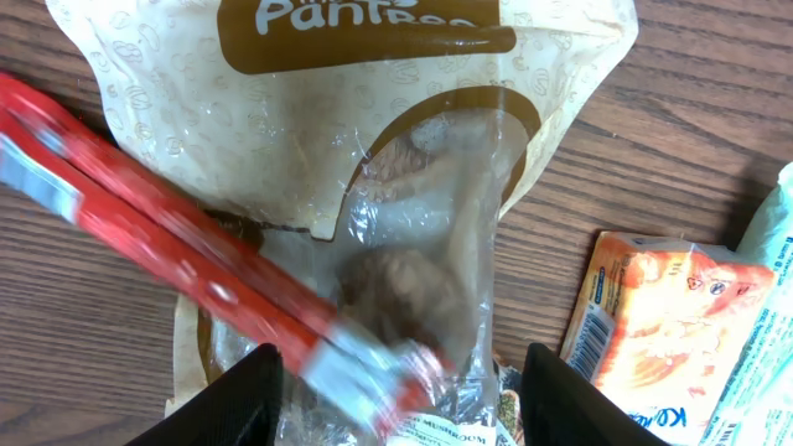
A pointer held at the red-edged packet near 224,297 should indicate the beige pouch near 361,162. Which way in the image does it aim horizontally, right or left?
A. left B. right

B

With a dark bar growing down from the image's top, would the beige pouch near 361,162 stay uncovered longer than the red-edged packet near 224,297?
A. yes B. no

B

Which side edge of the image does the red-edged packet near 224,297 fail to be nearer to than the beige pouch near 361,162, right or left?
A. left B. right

B

